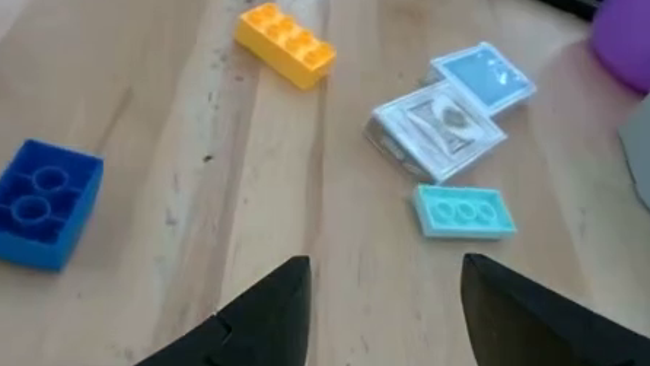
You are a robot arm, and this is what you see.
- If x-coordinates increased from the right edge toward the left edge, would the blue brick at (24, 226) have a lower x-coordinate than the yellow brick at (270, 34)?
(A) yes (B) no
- B
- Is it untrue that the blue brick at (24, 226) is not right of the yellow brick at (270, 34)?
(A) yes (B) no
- B
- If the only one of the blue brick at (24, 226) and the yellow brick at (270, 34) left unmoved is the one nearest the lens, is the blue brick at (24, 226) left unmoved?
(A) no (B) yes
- B
